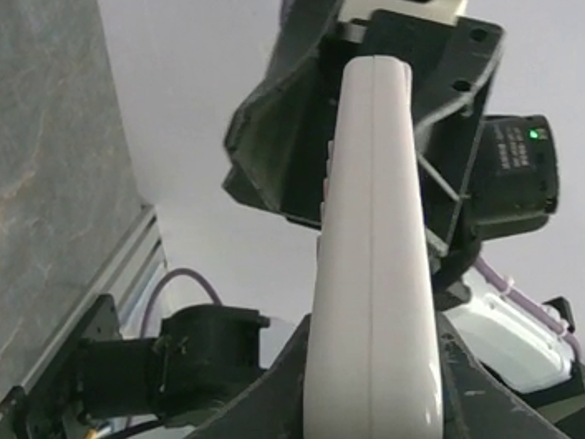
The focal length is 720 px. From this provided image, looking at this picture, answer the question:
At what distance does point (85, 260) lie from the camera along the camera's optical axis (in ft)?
2.147

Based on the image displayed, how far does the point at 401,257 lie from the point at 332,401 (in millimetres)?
28

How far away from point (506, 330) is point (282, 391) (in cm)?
42.9

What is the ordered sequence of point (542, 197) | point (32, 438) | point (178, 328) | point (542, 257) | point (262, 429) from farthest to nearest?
point (542, 257), point (178, 328), point (32, 438), point (542, 197), point (262, 429)

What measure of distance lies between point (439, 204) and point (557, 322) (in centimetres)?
31.7

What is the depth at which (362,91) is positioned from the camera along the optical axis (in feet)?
0.515

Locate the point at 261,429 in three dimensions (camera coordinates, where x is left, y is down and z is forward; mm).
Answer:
(4, 27, 92)

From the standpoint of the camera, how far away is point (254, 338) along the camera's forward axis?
0.582m

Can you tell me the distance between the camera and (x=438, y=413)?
0.080 metres

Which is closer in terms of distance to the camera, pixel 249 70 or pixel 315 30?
pixel 315 30

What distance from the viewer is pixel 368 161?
0.126 meters

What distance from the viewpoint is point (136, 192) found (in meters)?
0.816

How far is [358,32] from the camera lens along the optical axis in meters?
0.313

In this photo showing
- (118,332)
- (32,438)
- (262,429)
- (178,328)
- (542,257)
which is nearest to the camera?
(262,429)

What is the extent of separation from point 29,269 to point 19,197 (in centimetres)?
5.2

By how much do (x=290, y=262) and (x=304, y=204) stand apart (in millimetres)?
590

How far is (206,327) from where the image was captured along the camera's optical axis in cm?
56.6

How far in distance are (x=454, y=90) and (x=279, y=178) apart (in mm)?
77

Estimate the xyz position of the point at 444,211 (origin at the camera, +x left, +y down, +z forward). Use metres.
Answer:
(-0.062, -0.003, 0.285)

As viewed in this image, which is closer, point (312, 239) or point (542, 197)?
point (542, 197)

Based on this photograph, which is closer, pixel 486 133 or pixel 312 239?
pixel 486 133

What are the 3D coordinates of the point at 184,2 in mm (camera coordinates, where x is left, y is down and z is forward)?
(111, -230, 782)

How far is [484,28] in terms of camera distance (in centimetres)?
29.9
